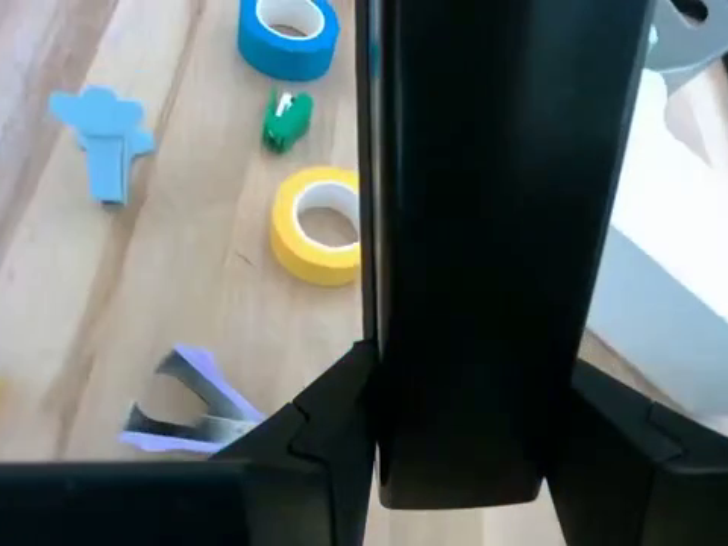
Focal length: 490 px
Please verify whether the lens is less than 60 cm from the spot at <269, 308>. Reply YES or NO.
YES
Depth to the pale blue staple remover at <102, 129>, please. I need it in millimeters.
Along the camera's viewing axis, the pale blue staple remover at <102, 129> is 232 mm out.
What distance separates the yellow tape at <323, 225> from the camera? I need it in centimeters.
From where the picture was taken, the yellow tape at <323, 225> is about 28 cm away.
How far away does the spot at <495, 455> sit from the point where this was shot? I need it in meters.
From the lens, the spot at <495, 455> is about 0.08 m away.
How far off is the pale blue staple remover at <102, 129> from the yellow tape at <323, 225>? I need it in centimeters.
The Euclidean distance from the yellow tape at <323, 225> to the pale blue staple remover at <102, 129> measures 11 cm.
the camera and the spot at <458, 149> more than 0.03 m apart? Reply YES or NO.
YES
